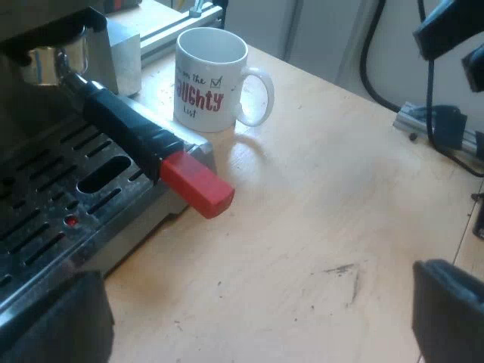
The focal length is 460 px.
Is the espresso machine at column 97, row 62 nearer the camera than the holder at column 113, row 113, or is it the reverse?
I'd say the holder.
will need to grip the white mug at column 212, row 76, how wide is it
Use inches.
I'd say 4.3 in.
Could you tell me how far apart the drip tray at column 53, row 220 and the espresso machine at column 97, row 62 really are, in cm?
approx 17.5 cm
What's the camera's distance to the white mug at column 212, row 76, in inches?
Its depth is about 19.6 in.
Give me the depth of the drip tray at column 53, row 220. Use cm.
That's 35.8 cm.
